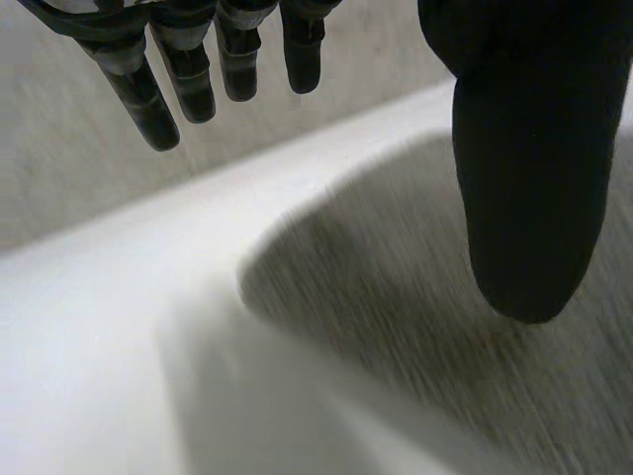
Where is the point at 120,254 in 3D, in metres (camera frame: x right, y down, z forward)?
(-0.226, 0.016, 0.443)

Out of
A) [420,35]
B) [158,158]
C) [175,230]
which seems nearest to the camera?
[175,230]

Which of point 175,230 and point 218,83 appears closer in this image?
point 175,230

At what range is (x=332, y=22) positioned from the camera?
0.68m

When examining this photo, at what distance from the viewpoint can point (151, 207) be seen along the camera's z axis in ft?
1.86

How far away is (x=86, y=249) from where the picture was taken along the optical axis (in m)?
0.48

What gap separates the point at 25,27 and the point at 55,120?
0.370ft

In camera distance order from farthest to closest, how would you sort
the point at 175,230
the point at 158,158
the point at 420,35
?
the point at 420,35
the point at 158,158
the point at 175,230

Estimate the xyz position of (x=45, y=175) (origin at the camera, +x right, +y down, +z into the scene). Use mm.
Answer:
(-381, -92, 540)

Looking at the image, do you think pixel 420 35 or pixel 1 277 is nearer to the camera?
pixel 1 277

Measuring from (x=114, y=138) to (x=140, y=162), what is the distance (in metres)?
0.05

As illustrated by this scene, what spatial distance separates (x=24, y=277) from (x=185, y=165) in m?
0.27

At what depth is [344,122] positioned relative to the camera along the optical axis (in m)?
0.73

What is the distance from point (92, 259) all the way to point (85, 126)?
219 mm

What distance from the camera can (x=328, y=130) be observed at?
710mm

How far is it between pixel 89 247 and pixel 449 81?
0.76 meters

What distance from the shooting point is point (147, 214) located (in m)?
0.54

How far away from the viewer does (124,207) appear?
59.9 centimetres

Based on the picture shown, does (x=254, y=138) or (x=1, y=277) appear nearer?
(x=1, y=277)

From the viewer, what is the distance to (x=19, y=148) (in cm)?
51.8

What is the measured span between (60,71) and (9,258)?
0.26 meters

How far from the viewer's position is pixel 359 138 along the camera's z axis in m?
0.63

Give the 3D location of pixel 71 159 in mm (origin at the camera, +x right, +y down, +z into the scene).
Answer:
(-351, -116, 550)
